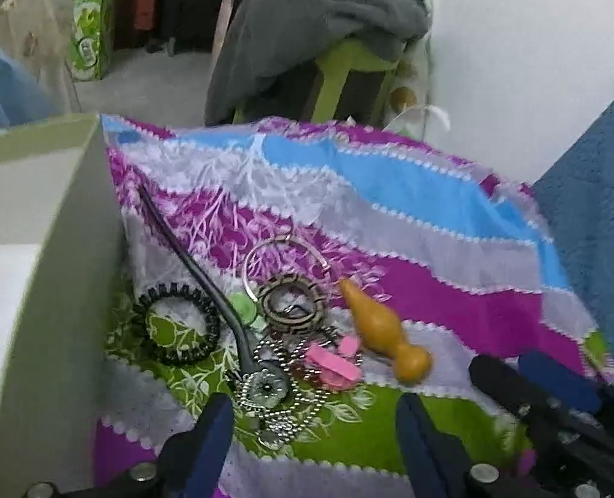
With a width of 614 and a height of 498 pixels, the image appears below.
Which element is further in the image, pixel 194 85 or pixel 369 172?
pixel 194 85

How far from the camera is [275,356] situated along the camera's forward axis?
0.210 m

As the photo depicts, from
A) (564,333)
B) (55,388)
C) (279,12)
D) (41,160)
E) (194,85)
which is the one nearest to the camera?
(55,388)

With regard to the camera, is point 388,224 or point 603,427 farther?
point 388,224

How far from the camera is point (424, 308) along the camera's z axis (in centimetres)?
25.5

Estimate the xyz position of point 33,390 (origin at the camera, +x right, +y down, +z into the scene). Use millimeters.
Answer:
(-98, 45, 98)

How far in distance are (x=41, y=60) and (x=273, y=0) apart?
17.83 inches

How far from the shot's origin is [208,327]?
8.17 inches

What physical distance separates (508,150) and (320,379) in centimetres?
52.0

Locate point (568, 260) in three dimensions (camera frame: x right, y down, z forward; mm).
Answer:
(290, 1, 337)

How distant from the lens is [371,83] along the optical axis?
71.7 centimetres

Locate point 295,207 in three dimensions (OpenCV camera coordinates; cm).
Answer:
(-0.9, -3.2, 28.8)

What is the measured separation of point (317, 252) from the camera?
269mm

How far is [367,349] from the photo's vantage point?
0.763 ft

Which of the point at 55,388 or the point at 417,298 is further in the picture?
the point at 417,298

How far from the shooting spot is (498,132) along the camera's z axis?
0.555 metres

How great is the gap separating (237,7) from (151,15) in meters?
0.809

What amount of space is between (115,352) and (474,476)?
19.2cm

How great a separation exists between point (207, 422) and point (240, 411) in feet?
0.330

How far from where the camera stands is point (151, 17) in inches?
47.05

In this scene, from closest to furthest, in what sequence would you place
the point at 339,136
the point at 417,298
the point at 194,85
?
the point at 417,298 → the point at 339,136 → the point at 194,85

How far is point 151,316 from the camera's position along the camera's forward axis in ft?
0.652
